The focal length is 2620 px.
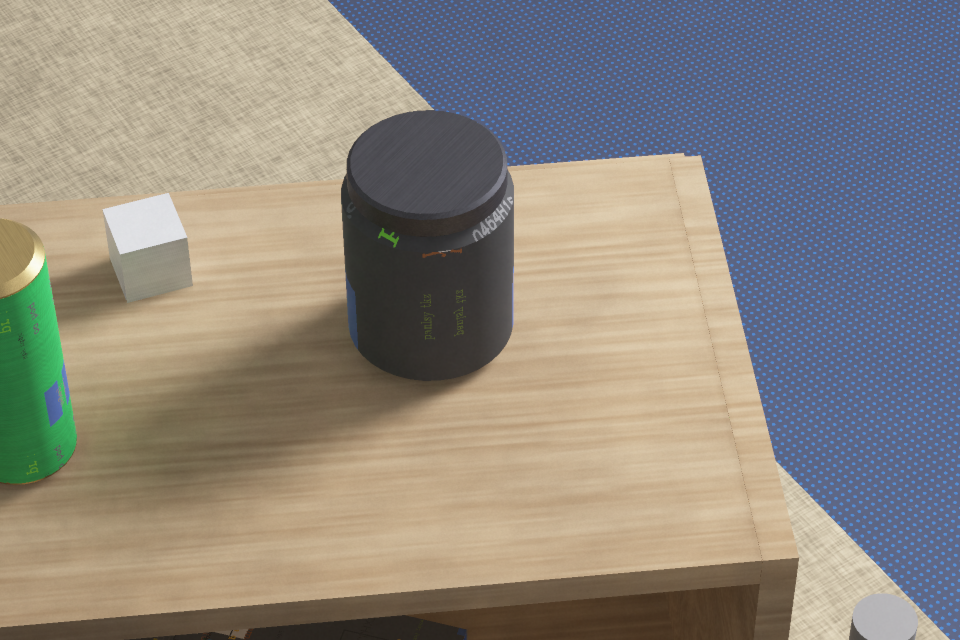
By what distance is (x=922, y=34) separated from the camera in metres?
3.239

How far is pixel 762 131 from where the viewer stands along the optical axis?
3116 mm

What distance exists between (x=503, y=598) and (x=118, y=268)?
277mm

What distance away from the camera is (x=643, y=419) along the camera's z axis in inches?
50.63

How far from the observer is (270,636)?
5.002ft

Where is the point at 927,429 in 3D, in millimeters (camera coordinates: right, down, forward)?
(476, 117, 2787)

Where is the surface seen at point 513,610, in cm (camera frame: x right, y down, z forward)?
(2.0, 17.4, 156.7)

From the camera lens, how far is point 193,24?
77.75 inches

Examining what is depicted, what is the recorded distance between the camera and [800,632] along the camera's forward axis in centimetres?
157.6

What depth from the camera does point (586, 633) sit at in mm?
1554

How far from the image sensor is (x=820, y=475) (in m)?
2.743

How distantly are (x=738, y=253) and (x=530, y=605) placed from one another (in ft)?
4.756

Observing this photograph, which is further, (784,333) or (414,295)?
(784,333)

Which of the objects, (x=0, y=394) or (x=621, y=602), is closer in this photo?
(x=0, y=394)

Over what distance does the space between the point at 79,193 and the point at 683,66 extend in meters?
1.470

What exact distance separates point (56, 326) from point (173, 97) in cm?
72.4
